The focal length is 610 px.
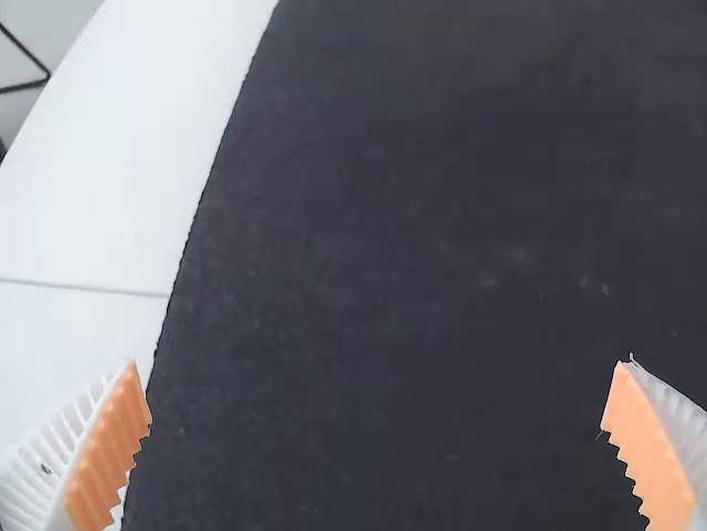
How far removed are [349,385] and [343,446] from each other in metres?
0.040

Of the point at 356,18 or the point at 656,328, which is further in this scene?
the point at 356,18

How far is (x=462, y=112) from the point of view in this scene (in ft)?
1.629

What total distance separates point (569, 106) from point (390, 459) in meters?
0.343

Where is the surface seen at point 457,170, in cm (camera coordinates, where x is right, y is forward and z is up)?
(5.9, 46.2, 8.1)

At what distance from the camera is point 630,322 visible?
39.3cm

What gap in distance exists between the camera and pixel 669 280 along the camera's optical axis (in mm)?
411

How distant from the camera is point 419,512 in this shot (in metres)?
0.331

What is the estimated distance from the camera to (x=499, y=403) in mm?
366

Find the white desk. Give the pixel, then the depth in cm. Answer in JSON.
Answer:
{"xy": [99, 166], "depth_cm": 49.1}

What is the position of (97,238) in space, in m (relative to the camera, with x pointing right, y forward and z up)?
(-0.232, 0.451, 0.031)

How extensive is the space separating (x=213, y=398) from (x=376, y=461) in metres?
0.110

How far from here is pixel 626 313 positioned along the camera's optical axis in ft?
1.303

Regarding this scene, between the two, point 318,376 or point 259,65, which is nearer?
point 318,376

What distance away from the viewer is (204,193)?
0.455 m

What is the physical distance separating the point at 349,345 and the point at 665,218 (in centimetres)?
27.0

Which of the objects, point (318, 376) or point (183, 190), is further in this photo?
point (183, 190)

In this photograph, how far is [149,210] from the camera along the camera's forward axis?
46.1 centimetres
